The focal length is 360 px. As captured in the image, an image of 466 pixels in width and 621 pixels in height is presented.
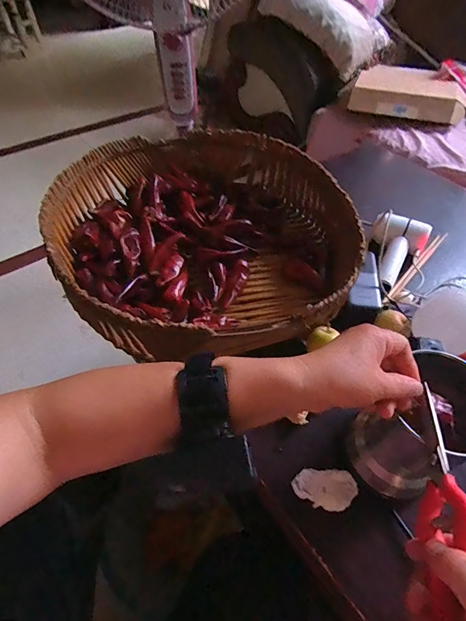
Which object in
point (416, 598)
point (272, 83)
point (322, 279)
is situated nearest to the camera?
point (416, 598)

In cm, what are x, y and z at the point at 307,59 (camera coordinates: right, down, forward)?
(33.8, -114.6, 164.1)

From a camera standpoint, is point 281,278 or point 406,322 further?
point 281,278

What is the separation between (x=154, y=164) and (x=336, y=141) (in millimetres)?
1113

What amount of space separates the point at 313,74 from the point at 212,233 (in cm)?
147.4

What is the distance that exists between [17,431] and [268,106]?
2030 mm

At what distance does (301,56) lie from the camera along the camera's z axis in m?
1.652

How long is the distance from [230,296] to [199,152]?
366mm

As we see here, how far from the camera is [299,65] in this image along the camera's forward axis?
1.674 m

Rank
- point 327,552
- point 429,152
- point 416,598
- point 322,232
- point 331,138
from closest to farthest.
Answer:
point 416,598, point 327,552, point 322,232, point 429,152, point 331,138

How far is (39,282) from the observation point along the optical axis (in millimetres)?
1425

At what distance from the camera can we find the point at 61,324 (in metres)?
1.468

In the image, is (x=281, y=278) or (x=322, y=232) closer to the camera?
(x=281, y=278)

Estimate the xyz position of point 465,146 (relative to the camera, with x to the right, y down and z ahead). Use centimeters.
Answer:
(84.5, -59.6, 131.0)

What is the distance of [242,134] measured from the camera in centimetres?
71.4

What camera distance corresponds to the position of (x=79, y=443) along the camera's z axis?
259 millimetres

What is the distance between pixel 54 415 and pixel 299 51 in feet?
6.310

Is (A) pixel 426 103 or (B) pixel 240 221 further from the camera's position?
(A) pixel 426 103

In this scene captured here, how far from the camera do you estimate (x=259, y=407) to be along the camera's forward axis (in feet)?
0.868

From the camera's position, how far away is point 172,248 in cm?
60.2

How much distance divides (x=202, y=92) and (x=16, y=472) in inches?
95.32

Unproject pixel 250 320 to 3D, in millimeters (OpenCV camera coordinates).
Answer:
(27, 16, 568)

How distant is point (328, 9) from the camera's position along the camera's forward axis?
1535 mm
